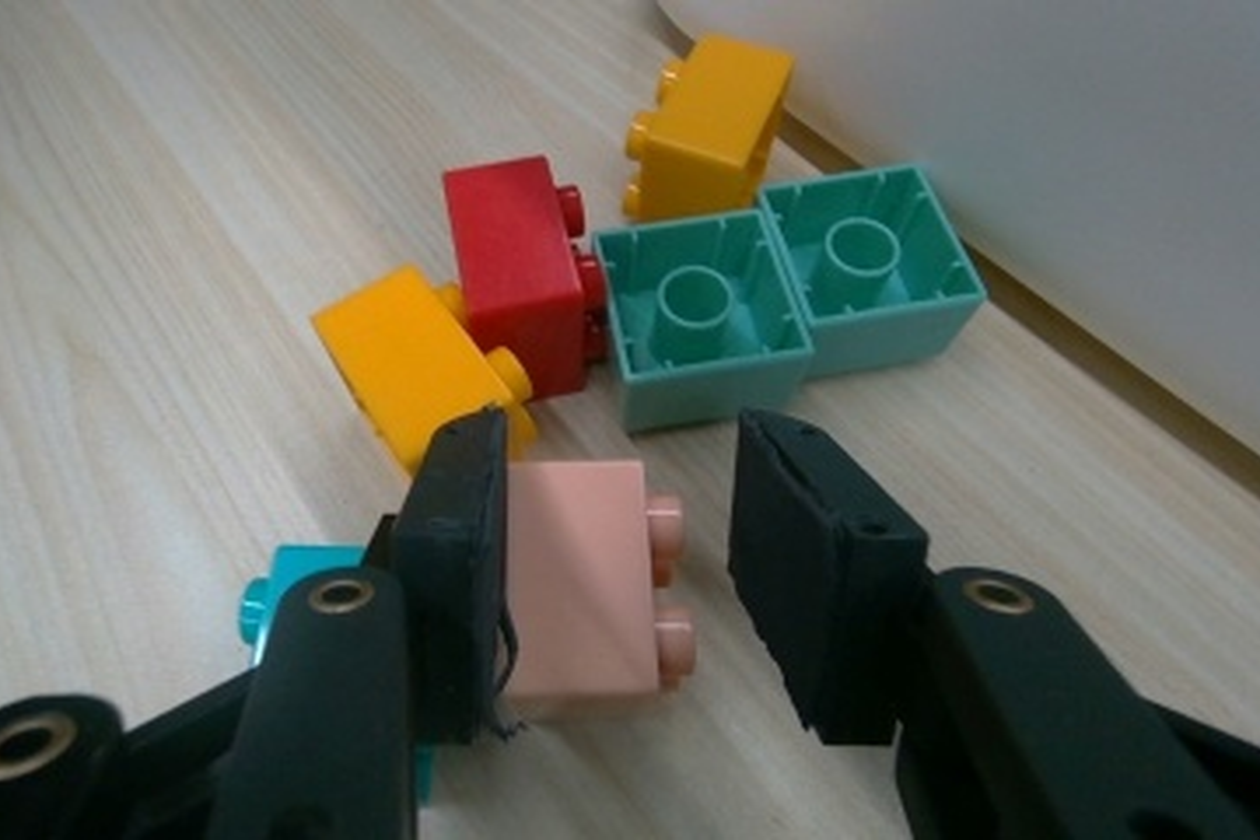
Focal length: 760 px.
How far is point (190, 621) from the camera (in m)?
0.130
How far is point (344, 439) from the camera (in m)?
0.145
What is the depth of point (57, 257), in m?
0.168
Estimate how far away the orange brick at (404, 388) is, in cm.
11.4
